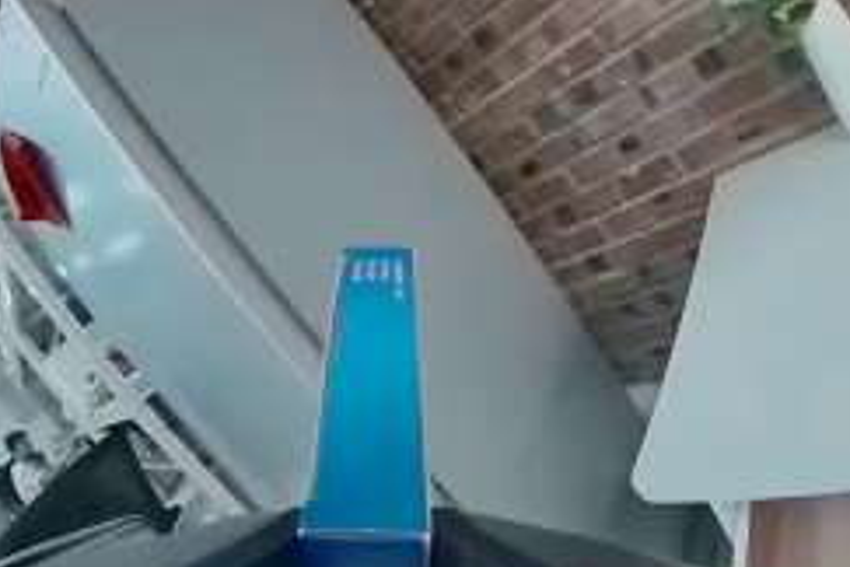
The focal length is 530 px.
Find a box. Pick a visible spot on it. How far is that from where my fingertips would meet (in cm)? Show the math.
Where the fingertips would meet: pixel (341, 507), depth ≈ 10.7 cm
Box: pixel (369, 400), depth ≈ 10.9 cm
Ahead = object depth - fingertip depth = 10.9 - 10.7 = 0.2 cm
Right of the fingertips ≈ 0.6 cm
Down from the fingertips ≈ -2.3 cm
Straight-line distance = √(ahead² + right² + down²) = √(0.2² + 0.6² + (-2.3)²) = 2.4 cm
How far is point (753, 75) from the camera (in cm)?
66.5
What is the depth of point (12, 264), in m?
0.936
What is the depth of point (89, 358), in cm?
96.7
